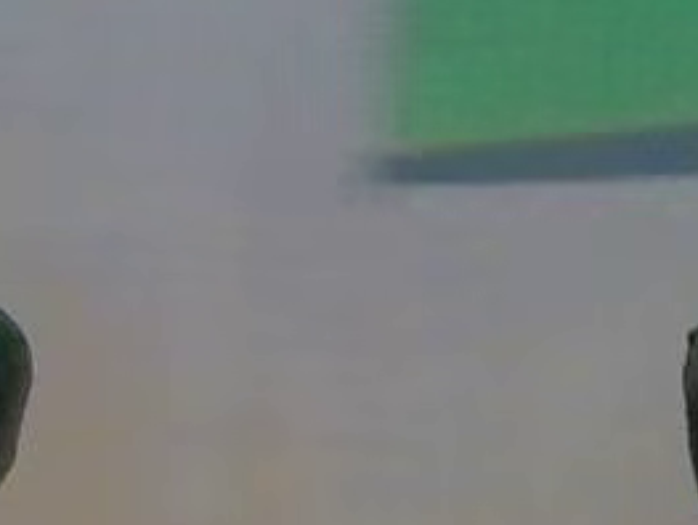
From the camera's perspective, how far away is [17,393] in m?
0.098

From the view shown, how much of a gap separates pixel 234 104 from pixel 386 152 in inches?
1.93

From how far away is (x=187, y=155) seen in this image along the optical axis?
0.297m

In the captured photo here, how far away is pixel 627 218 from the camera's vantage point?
14.21 inches

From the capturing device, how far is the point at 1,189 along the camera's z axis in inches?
11.43

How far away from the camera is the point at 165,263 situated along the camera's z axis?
32.0 cm

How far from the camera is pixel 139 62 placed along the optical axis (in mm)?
276

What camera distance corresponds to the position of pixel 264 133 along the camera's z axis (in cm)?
29.9

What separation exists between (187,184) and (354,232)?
0.056 m

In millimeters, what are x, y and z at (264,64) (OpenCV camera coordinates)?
(-23, -52, 284)

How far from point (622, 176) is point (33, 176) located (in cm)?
18.0

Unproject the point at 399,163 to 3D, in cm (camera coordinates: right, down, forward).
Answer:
(1.4, -2.9, 31.8)

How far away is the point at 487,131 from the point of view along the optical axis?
319 millimetres

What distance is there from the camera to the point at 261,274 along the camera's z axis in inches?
13.13

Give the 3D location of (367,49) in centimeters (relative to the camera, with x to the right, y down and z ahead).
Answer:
(0.4, -5.7, 28.8)
